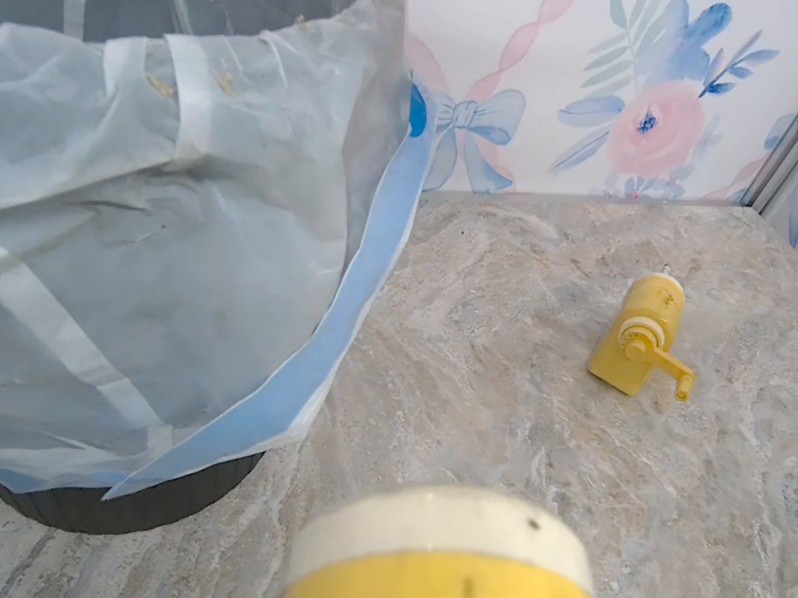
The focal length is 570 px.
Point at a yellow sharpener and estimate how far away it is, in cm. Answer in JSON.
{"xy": [637, 345], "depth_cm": 45.0}
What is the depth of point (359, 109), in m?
0.193
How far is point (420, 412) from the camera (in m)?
0.438
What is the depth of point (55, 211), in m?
0.157
